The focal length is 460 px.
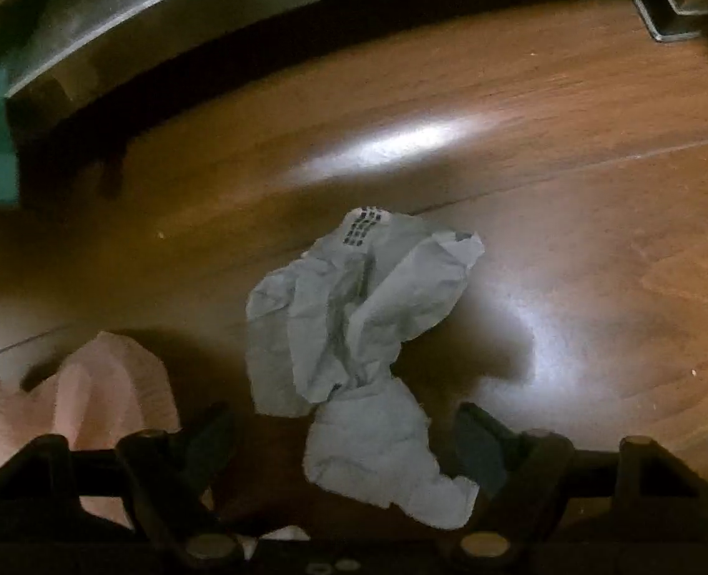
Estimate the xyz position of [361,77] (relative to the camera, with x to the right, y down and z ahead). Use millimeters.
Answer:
(4, -108, 222)

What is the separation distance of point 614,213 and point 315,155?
152mm

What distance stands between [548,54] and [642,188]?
84mm

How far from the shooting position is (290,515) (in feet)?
0.743

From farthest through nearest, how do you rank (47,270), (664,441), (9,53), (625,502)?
(47,270) > (664,441) > (9,53) > (625,502)

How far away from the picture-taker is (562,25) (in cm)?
20.4

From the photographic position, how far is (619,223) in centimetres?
20.1

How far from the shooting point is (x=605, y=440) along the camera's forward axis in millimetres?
200

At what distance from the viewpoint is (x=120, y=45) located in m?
0.129

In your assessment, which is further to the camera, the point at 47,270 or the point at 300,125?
the point at 47,270

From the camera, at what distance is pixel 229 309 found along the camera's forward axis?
0.765 feet

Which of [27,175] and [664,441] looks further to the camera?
[27,175]

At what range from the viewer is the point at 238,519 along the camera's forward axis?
0.231m

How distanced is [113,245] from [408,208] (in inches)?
6.65

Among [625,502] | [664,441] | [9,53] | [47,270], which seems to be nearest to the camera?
[625,502]

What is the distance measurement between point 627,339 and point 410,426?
116 mm

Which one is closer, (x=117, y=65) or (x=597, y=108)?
(x=117, y=65)

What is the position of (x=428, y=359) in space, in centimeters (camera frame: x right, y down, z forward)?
(3.5, 3.4, 21.6)

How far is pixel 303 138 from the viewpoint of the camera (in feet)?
0.745

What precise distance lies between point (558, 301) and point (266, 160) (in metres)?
0.161

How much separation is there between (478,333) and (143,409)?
0.153 metres

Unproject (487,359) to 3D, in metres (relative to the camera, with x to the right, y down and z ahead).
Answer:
(0.063, 0.034, 0.211)

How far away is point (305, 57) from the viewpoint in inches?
8.93
